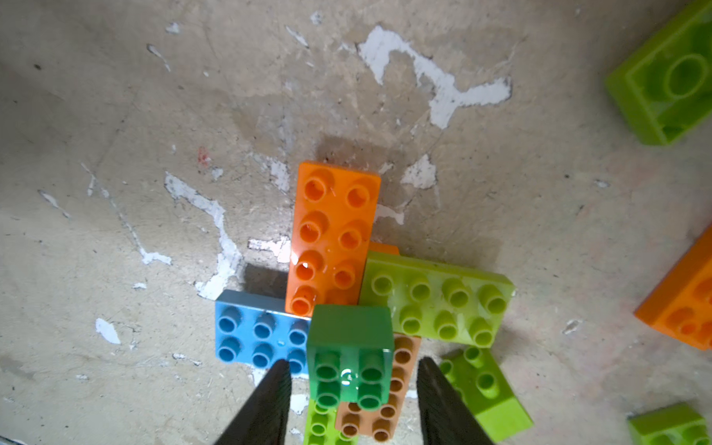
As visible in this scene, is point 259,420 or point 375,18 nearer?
point 259,420

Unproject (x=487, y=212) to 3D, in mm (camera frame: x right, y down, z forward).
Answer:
(60, -4, 122)

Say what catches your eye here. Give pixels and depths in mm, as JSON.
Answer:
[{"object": "brown brick", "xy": [384, 420], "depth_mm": 136}, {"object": "lime brick", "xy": [436, 302], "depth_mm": 114}, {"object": "blue brick", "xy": [258, 331], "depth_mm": 121}, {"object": "orange brick", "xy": [334, 237], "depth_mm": 106}, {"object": "dark green brick", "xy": [348, 355], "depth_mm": 95}]

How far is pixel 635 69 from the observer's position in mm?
92

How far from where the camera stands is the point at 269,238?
129 millimetres

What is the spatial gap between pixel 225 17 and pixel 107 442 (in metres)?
0.258

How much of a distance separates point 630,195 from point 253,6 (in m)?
0.174

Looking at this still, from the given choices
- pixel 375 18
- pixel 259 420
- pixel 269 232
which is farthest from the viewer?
pixel 269 232

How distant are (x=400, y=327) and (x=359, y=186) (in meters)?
0.059

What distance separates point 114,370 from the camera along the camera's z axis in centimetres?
15.8

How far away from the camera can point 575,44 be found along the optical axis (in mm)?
102

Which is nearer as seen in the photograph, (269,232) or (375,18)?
(375,18)

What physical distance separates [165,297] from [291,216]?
0.278 ft

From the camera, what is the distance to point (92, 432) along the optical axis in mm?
175

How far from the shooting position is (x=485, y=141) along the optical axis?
11.3 cm

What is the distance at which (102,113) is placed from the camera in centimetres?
11.3

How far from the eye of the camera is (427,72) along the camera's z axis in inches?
4.17

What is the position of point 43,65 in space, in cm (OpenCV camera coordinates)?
(-13.1, -6.1, 10.8)
